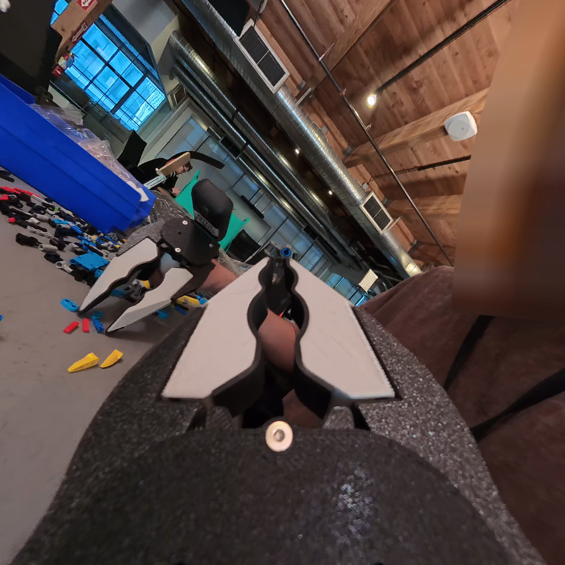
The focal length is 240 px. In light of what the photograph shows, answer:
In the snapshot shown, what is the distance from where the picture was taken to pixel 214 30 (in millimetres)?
2891

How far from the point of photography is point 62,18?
2.829 m

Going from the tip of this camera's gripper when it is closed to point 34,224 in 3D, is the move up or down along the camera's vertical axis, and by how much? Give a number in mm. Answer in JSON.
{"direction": "up", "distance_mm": 58}

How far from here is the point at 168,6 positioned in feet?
13.162

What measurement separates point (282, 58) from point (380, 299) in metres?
4.668

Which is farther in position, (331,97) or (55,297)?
(331,97)

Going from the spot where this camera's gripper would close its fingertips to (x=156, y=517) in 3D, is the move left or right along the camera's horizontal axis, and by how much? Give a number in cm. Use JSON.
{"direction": "left", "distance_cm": 2.2}

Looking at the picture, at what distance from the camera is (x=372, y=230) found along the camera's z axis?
4273 millimetres

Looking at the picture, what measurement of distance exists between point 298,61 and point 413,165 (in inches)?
90.34

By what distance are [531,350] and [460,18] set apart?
3.099 meters

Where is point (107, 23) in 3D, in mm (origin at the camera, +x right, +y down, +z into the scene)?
(-3184, -4713, 4306)

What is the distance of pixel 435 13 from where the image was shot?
2.048m

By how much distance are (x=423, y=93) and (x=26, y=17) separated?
3494mm

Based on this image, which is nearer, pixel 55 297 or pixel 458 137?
pixel 55 297

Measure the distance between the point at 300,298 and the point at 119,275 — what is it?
233mm

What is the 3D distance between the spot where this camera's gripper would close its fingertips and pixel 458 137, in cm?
308.6

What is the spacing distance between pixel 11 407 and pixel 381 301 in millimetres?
449

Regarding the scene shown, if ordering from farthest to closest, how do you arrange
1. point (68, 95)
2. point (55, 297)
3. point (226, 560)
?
point (68, 95) → point (55, 297) → point (226, 560)

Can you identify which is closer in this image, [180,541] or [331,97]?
[180,541]

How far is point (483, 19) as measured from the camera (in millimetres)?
1886

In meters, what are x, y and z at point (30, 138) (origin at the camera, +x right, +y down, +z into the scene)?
(-0.388, -0.221, 0.364)

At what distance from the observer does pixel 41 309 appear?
205 mm

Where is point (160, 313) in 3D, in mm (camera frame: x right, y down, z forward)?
(-173, 44, 337)

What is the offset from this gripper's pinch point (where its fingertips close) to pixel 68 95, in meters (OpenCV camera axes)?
(-3.850, -3.348, 4.116)

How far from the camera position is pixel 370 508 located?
0.137 feet

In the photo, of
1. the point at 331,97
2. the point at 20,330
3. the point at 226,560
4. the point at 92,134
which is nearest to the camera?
the point at 226,560

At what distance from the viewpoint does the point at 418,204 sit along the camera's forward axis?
13.137 ft
